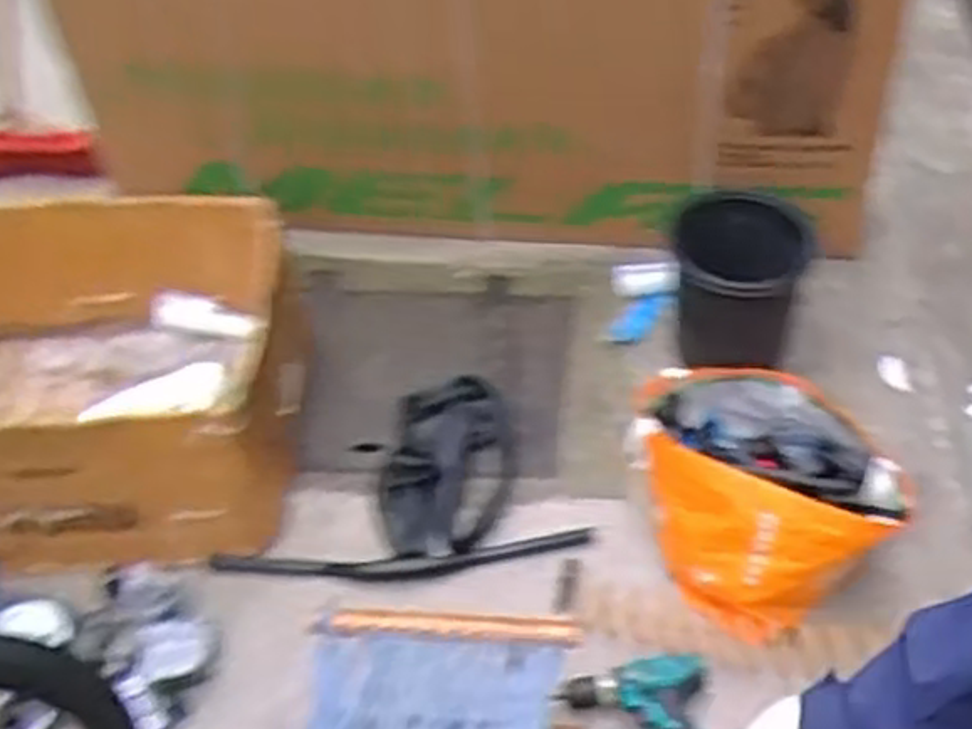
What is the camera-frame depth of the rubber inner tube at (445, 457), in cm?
177.1
